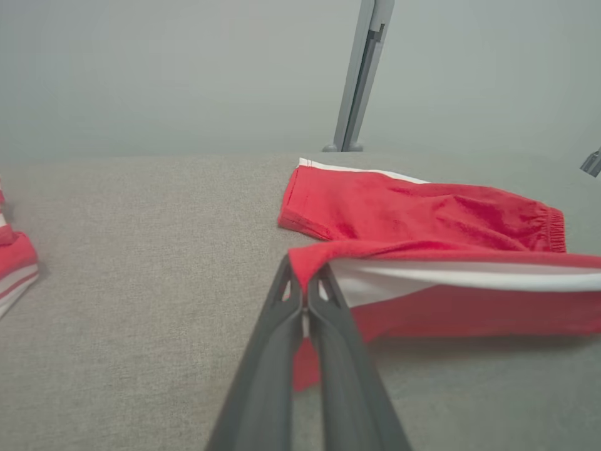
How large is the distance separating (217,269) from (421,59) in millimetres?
711

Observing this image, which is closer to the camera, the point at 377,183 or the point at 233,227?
the point at 233,227

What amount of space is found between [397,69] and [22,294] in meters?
0.78

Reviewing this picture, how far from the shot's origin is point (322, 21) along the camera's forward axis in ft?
2.02

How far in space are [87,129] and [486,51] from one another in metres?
0.91

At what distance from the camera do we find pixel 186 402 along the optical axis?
7.47 inches

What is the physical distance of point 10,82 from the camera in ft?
1.75

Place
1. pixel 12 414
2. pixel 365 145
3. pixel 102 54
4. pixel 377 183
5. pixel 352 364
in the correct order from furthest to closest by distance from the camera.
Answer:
pixel 365 145 > pixel 102 54 > pixel 377 183 > pixel 12 414 > pixel 352 364

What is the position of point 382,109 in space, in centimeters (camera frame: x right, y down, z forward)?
(20.5, -29.0, 77.7)

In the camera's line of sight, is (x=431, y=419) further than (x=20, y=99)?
No

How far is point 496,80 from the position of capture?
79.5 cm

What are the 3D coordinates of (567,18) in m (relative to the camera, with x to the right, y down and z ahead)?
(0.661, -0.516, 0.726)

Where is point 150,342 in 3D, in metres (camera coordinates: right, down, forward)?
(-0.106, 0.083, 0.214)

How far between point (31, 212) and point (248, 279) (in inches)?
9.20

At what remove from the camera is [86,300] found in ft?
0.76

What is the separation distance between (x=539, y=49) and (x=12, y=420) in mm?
1138

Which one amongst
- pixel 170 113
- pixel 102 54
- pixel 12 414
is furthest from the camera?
pixel 170 113

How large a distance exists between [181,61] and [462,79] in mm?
663

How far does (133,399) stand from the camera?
0.19m

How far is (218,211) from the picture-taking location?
1.079ft

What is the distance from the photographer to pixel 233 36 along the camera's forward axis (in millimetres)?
590

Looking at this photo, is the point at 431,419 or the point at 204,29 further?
the point at 204,29

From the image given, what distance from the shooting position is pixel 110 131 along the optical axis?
63.1cm
